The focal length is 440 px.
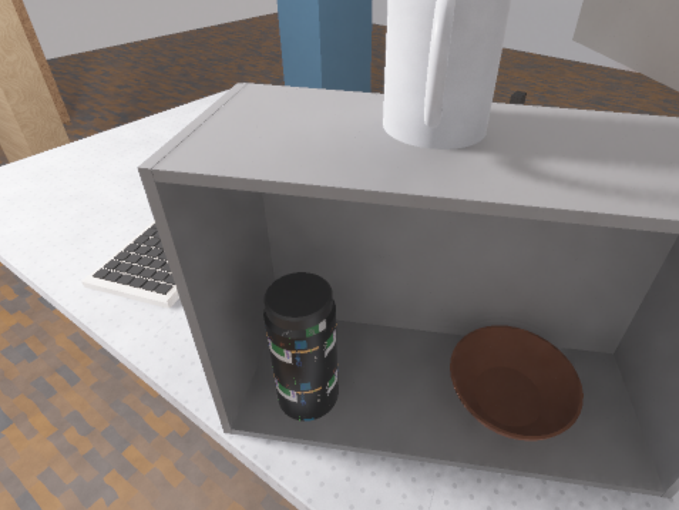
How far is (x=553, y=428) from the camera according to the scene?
0.415m

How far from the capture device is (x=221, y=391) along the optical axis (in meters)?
0.416

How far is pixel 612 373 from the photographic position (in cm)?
47.9

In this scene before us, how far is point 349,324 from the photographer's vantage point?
0.548 meters

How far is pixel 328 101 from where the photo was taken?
35.0cm

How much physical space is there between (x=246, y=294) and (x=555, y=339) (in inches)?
13.92

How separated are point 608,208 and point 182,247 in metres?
0.270

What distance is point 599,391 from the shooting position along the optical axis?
464mm

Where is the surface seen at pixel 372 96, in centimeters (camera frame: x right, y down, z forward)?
(2.8, -13.4, 36.0)

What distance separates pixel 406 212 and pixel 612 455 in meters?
0.304

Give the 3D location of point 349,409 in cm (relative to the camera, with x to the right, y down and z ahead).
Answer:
(1.2, 15.6, 46.2)

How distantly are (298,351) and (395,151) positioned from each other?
0.190 meters

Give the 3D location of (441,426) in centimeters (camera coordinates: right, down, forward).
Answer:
(10.3, 17.0, 44.3)

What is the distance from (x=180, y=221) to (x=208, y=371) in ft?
0.487

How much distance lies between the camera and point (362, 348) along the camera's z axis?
52.0 centimetres

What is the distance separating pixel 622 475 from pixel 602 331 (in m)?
0.146

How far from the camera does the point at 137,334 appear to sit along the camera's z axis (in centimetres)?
55.9

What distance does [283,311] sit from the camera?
365 millimetres
